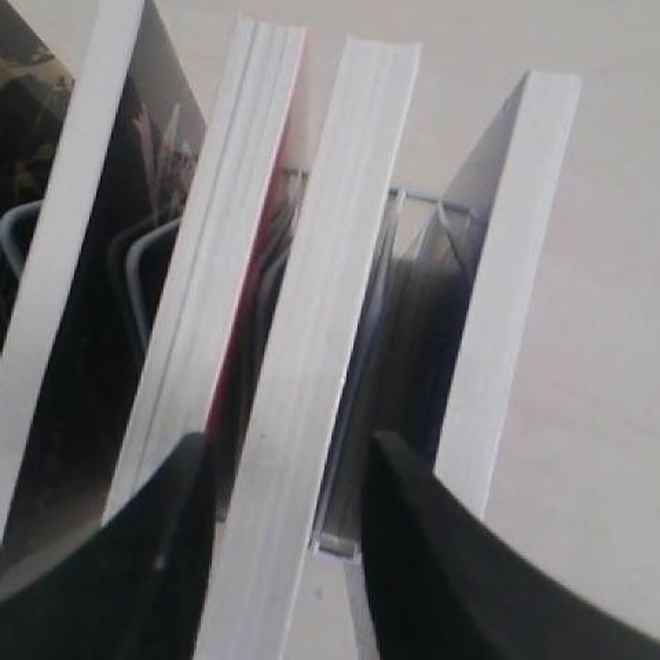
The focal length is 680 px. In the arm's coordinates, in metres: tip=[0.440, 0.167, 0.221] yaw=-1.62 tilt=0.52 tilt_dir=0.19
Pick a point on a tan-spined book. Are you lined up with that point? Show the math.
Tan-spined book: pixel (319, 345)
Spot straight below the gripper: (304, 470)
Error right in the picture ≈ 0.003 m
Error up in the picture ≈ 0.026 m
Picture right, in the arm's axes = (cos(yaw), sin(yaw)) = (cos(-1.62), sin(-1.62)) = (-0.049, -0.999)
Picture up, in the arm's axes = (-sin(yaw), cos(yaw)) = (0.999, -0.049)
Move = error right · picture right + error up · picture up = 0.003 · (-0.049, -0.999) + 0.026 · (0.999, -0.049) = (0.026, -0.004) m
Target = tip + move = (0.440, 0.167) + (0.026, -0.004) = (0.466, 0.163) m
Distance to move = √(0.026² + (-0.004)²) = 0.026 m
Lined up (within 0.02 m)? 0.026 ≥ 0.02, so no
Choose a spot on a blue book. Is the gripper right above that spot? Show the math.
Blue book: pixel (510, 274)
Spot straight below the gripper: (304, 470)
Error right in the picture ≈ 0.042 m
Error up in the picture ≈ 0.042 m
Picture right, in the arm's axes = (cos(yaw), sin(yaw)) = (cos(-1.62), sin(-1.62)) = (-0.049, -0.999)
Picture up, in the arm's axes = (-sin(yaw), cos(yaw)) = (0.999, -0.049)
Move = error right · picture right + error up · picture up = 0.042 · (-0.049, -0.999) + 0.042 · (0.999, -0.049) = (0.040, -0.044) m
Target = tip + move = (0.440, 0.167) + (0.040, -0.044) = (0.480, 0.123) m
Distance to move = √(0.040² + (-0.044)²) = 0.059 m
Lined up (within 0.02 m)? 0.059 ≥ 0.02, so no
